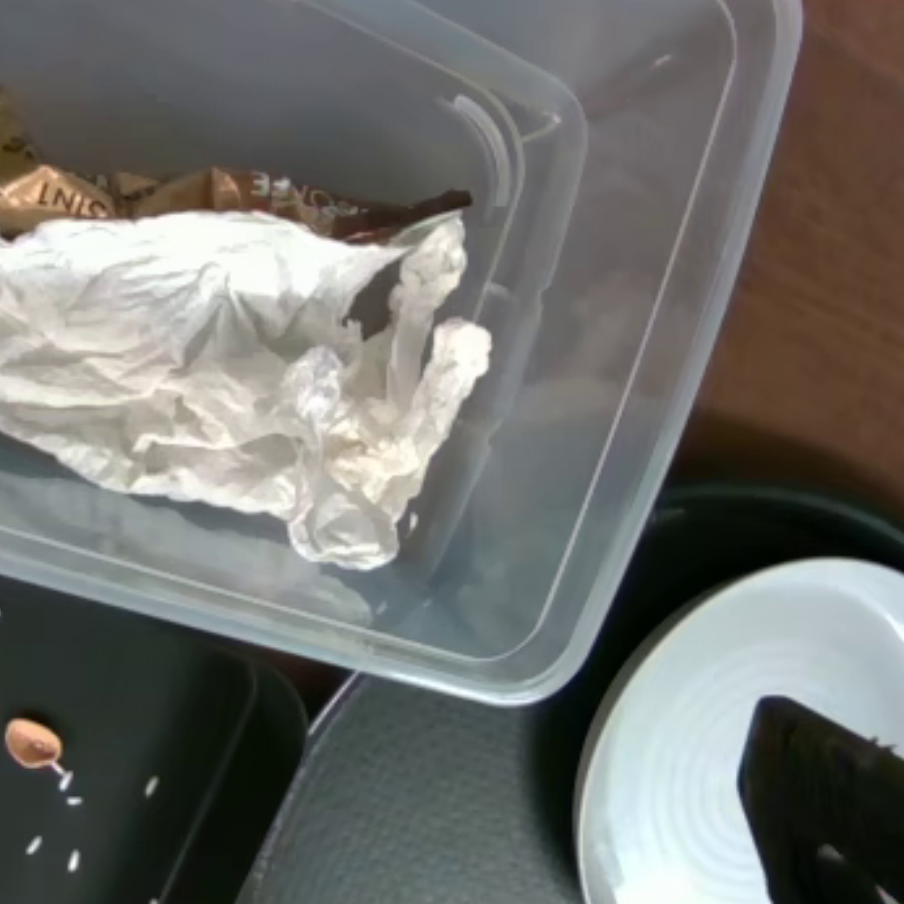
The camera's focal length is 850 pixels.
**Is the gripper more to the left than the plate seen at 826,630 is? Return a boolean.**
True

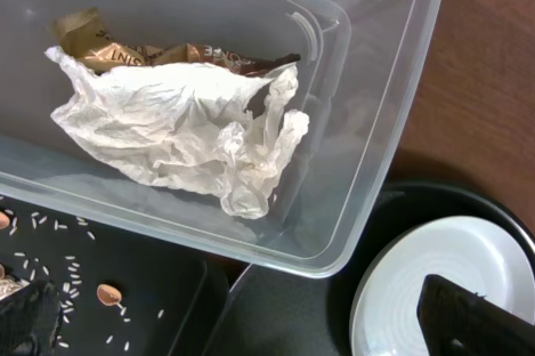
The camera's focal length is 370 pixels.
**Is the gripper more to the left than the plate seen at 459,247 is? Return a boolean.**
True

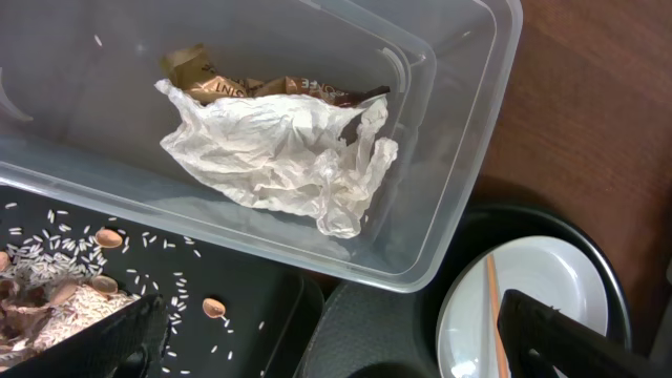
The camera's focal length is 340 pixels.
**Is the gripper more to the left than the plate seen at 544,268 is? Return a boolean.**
True

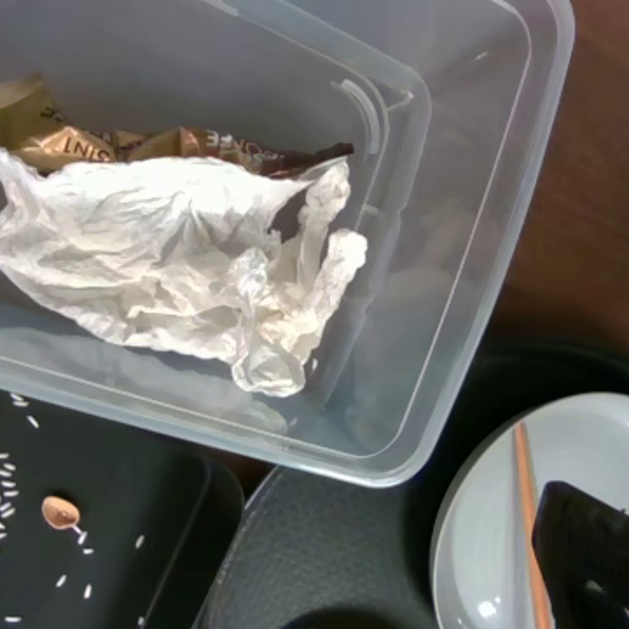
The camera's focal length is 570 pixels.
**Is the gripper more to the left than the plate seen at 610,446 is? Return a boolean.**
True

